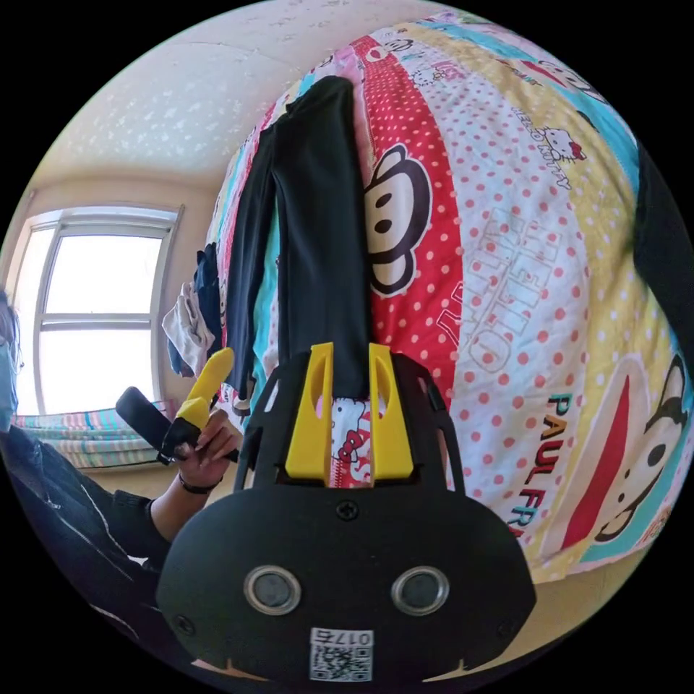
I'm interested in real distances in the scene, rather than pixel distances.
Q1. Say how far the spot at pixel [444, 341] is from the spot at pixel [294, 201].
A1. Roughly 31.1 centimetres in a straight line.

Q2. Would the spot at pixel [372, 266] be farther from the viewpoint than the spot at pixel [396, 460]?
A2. yes

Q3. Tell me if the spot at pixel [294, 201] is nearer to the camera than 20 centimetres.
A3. no

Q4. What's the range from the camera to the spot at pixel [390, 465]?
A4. Its depth is about 6.1 centimetres.

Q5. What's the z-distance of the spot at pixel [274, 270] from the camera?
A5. The spot at pixel [274, 270] sits about 32.9 centimetres away.

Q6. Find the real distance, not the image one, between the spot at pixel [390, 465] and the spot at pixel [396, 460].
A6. Somewhere around 0.3 centimetres.

